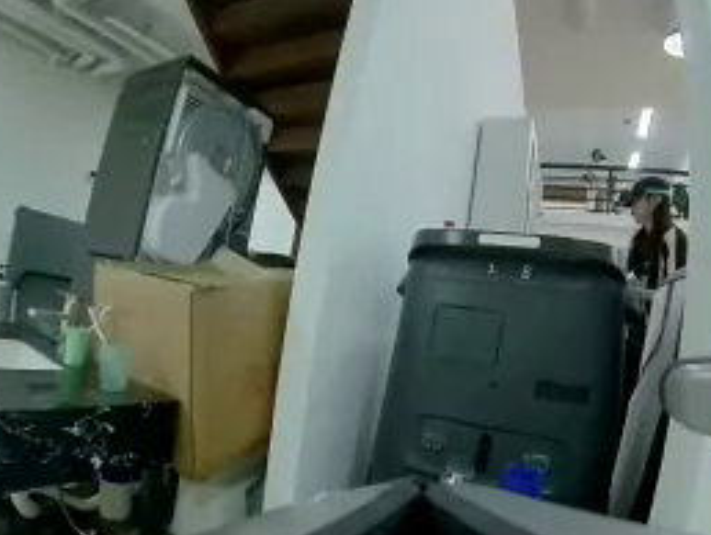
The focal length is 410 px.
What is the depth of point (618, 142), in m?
5.61
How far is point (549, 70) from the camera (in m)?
5.45
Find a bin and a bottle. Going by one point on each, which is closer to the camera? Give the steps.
Bin: pixel (497, 362), depth ≈ 87.5 cm
Bottle: pixel (111, 368), depth ≈ 78.8 cm
Depths: 78.8 < 87.5
Closer: bottle
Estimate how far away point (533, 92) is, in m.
5.56
